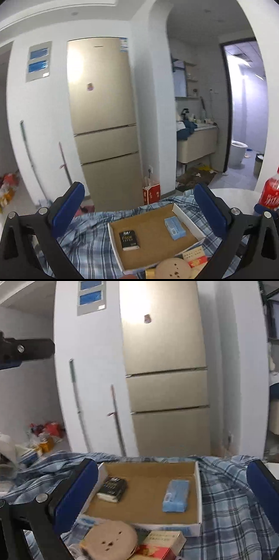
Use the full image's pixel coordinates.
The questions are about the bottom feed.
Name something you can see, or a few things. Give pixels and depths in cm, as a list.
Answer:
- shallow cardboard box (148, 504): 34.2 cm
- blue plaid shirt (229, 508): 28.7 cm
- light blue pack (176, 495): 31.9 cm
- black pack (113, 489): 37.9 cm
- gold fridge (165, 361): 106.1 cm

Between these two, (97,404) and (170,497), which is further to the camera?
(97,404)

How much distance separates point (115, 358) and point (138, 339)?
628mm

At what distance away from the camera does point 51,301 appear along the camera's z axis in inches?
93.24

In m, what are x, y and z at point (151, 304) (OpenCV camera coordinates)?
(0.045, -0.744, 0.961)

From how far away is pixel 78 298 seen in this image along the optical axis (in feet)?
4.901

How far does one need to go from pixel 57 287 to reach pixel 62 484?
7.619 feet

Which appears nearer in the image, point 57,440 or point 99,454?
point 99,454

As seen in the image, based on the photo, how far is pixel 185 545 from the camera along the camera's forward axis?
0.752 feet

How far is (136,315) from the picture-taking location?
100.3 cm

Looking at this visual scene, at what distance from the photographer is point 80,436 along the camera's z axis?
6.448ft

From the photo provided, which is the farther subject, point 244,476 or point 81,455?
point 81,455

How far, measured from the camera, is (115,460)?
19.55 inches

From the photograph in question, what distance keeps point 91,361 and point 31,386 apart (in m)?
1.876

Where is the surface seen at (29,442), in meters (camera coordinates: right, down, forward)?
(-1.881, 0.390, 2.571)

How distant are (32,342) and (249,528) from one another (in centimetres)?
37.9

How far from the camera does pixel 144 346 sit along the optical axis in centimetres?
105.6

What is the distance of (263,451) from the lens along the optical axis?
47.52 inches
